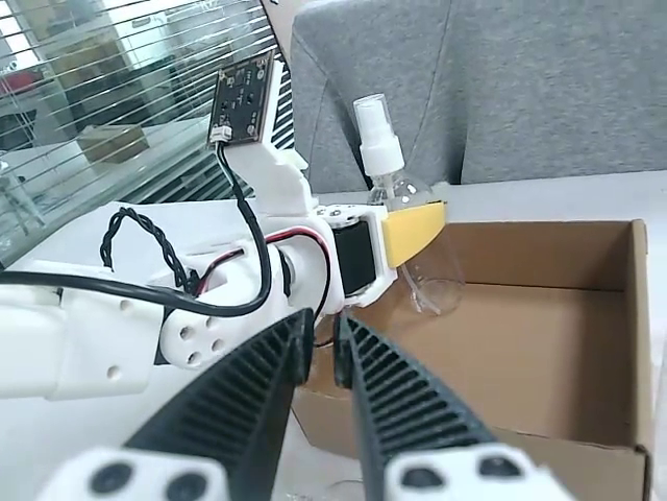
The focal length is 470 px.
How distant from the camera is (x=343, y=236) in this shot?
0.724 ft

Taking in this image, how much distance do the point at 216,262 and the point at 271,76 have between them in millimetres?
82

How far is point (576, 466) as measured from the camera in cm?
16.8

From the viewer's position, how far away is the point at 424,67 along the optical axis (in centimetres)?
41.2

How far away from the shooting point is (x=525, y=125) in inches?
16.07

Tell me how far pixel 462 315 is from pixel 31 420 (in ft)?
1.10

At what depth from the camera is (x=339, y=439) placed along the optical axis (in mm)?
248

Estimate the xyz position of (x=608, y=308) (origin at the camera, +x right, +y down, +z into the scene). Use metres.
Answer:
(0.165, 0.036, 0.295)

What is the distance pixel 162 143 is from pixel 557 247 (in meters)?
0.92

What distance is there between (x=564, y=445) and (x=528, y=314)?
156 mm

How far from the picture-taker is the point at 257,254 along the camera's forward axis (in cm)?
20.4

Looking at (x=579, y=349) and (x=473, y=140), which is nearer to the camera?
(x=579, y=349)

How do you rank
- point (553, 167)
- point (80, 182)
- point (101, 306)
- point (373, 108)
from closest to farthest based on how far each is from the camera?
point (101, 306) < point (373, 108) < point (553, 167) < point (80, 182)

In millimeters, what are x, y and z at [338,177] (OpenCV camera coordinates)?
(-7, -87, 559)

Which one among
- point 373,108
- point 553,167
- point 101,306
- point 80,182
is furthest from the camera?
point 80,182

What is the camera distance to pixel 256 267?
0.664 feet

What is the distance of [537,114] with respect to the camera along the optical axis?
1.308 ft

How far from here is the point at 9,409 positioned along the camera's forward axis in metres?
0.38

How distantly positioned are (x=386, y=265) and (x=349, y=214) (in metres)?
0.03

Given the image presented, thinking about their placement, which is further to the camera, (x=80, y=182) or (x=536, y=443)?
(x=80, y=182)

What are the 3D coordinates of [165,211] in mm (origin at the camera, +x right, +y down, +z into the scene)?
(-265, -59, 698)

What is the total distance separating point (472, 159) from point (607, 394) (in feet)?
0.85

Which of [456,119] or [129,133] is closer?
[456,119]
